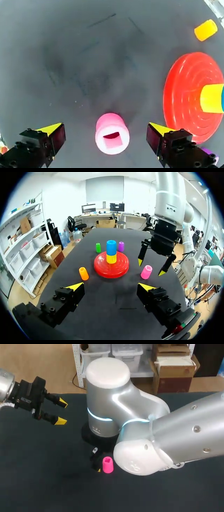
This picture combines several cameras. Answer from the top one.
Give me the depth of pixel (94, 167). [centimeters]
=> approximately 15 cm
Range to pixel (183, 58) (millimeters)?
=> approximately 153 mm
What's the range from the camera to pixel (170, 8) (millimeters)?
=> approximately 177 mm
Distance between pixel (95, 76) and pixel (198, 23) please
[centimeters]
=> approximately 26 cm
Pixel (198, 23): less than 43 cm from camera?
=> yes
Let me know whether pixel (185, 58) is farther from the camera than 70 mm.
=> yes
